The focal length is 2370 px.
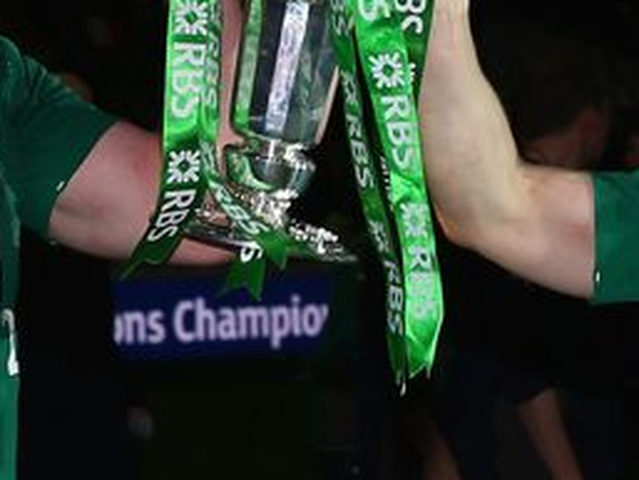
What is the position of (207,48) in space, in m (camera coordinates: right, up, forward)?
(-0.15, 0.26, 3.22)

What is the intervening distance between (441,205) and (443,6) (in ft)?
1.10

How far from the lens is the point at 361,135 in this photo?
3.06 m

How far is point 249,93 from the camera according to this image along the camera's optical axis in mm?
3021

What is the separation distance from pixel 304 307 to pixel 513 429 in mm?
7925

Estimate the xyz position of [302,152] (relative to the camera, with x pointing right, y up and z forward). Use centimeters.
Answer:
(-2, 11, 302)

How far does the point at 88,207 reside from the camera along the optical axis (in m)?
3.68

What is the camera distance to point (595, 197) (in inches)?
139

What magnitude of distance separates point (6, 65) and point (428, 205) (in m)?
0.88

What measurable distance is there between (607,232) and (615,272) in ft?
0.20

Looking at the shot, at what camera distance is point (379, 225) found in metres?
3.07

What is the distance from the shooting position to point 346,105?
3.11 metres

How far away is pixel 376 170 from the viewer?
120 inches

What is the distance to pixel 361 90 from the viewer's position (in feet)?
10.0

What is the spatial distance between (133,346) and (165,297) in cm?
36

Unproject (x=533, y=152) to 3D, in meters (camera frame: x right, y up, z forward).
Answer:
(0.60, 0.24, 6.63)

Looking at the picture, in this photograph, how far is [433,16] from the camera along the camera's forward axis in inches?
122
